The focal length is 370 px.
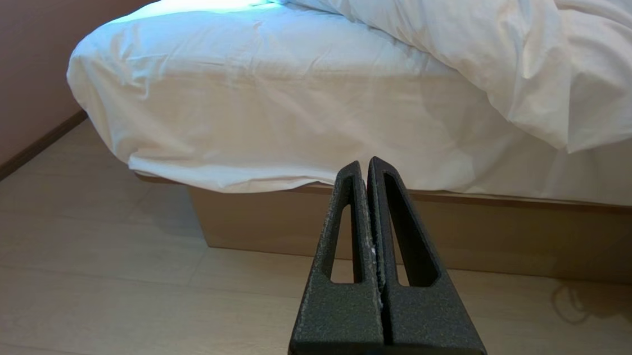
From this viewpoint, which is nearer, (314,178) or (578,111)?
(578,111)

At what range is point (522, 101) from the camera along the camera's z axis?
1.585 feet

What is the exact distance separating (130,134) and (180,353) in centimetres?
47.7

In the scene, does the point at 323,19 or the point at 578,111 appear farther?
the point at 323,19

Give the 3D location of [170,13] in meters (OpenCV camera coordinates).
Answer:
(-0.303, -0.343, 0.785)

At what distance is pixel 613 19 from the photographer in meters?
0.479

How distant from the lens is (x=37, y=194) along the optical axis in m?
1.268

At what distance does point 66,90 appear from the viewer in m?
1.590

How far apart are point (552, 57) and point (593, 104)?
90 millimetres

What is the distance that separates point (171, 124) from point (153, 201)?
540 mm

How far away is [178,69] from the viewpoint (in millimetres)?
680

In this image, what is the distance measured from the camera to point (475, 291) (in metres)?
0.857

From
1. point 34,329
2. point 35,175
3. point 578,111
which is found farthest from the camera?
point 35,175

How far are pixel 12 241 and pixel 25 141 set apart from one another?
508 millimetres

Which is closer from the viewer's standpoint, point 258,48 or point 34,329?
point 258,48

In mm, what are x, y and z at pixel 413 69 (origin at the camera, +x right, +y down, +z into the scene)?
(159, -174, 591)

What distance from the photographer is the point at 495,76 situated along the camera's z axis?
0.486m

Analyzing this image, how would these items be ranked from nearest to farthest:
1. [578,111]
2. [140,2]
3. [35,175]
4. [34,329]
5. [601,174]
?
[578,111] < [601,174] < [34,329] < [35,175] < [140,2]

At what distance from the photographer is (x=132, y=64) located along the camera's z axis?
2.313 ft

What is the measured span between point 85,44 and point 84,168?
79.4cm

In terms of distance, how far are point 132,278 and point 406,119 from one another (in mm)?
800

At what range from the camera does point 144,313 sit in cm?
87.5

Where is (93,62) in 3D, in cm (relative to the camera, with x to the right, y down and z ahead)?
(-41.6, -21.5, 70.7)
